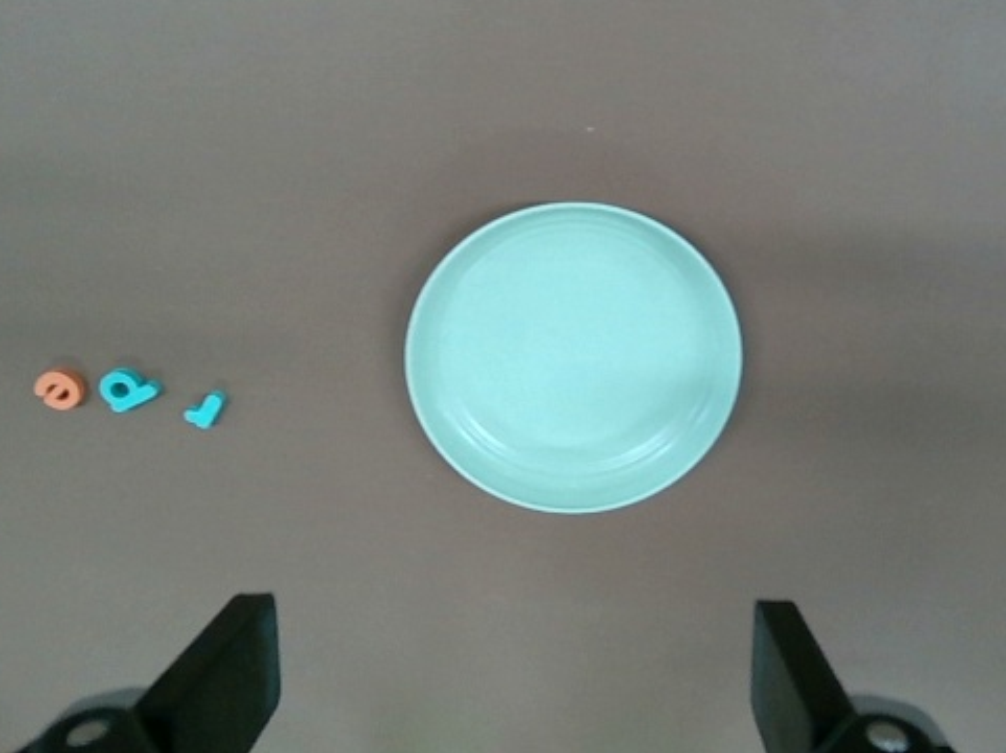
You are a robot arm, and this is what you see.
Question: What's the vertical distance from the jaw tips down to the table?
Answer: 33.4cm

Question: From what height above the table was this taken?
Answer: 47.0cm

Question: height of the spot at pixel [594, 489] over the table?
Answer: 1.6cm

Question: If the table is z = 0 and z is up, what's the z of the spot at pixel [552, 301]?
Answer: 0.0cm

